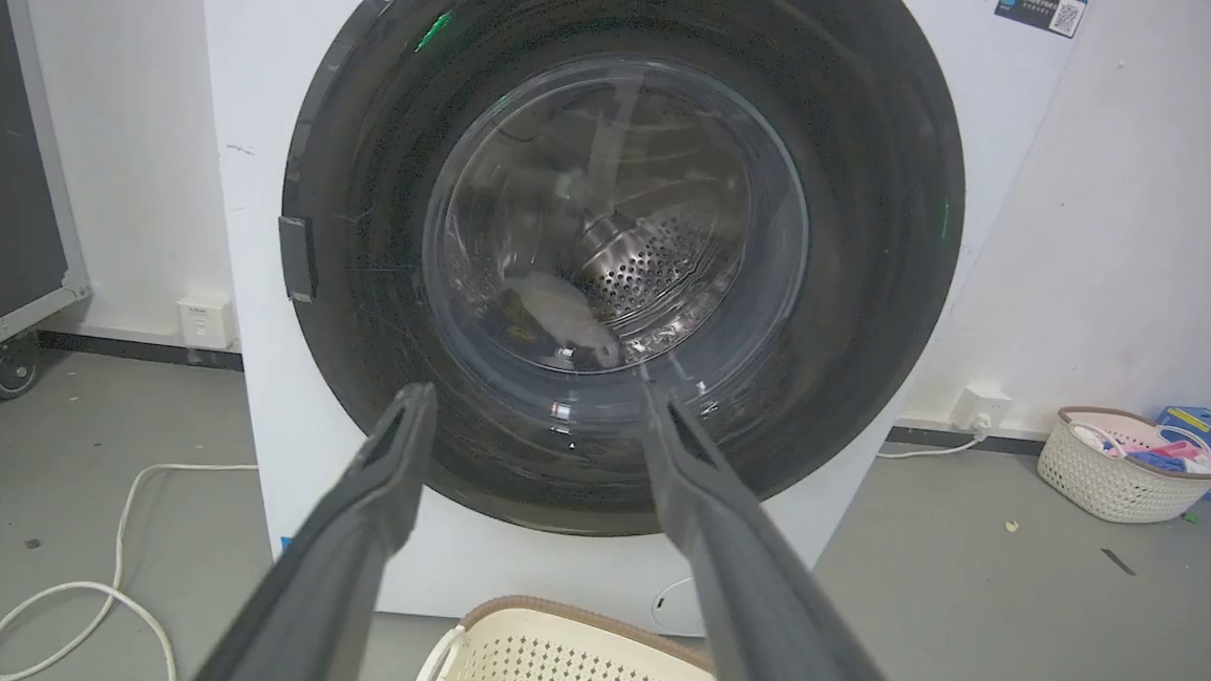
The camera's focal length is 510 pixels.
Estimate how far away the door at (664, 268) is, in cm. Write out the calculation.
Physical size ≈ 47.2 cm
Edges: (304, 268), (954, 268)
Size in pixels = 954 - 304 = 650 px
Distance = focal length × physical size / size in pixels = 510 × 47.2 / 650 = 37.0 cm
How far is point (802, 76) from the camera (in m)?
0.327
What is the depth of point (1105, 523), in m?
0.977
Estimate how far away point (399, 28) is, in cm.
31.3
